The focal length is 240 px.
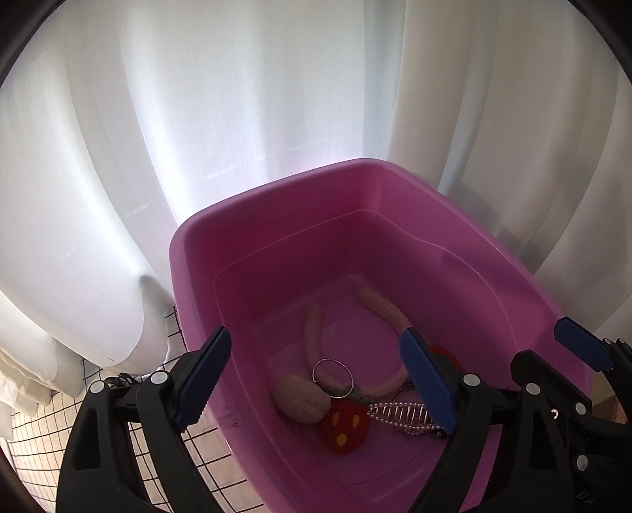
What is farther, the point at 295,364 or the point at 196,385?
the point at 295,364

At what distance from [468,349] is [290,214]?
0.268 m

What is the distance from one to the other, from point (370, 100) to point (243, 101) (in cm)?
13.9

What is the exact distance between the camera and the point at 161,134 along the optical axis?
17.3 centimetres

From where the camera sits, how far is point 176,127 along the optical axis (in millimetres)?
177

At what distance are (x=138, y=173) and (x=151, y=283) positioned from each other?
21.2cm

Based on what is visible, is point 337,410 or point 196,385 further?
point 337,410

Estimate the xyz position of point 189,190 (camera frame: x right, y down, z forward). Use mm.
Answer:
(-136, -81, 231)

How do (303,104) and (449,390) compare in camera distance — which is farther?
(303,104)

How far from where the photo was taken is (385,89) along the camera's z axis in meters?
0.220

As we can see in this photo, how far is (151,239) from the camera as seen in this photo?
0.617ft

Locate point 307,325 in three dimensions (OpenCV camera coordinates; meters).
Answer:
(-0.009, 0.083, 0.320)

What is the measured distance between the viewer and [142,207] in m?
0.162

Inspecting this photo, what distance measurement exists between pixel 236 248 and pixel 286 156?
0.370ft

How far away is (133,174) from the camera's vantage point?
0.466ft

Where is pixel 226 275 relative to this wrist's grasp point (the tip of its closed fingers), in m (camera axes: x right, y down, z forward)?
(-0.093, -0.023, 0.115)

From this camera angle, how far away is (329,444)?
208mm

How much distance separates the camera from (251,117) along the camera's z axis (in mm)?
205

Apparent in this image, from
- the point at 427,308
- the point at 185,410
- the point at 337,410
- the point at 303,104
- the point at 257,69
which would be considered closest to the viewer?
the point at 185,410

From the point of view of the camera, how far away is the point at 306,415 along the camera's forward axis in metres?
0.212

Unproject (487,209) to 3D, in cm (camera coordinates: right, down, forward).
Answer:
(24.4, -7.7, 27.1)

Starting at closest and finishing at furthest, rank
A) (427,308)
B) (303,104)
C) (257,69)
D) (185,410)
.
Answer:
(185,410) < (257,69) < (303,104) < (427,308)

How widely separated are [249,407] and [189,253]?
0.420 feet

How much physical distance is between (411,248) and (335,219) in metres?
0.099

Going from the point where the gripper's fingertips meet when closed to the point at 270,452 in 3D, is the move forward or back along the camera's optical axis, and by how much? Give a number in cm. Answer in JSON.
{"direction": "back", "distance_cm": 2.9}

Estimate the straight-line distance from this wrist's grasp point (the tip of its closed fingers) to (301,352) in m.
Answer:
0.192

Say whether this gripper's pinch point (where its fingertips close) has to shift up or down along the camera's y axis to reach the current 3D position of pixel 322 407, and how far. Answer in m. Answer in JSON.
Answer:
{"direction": "down", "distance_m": 0.114}
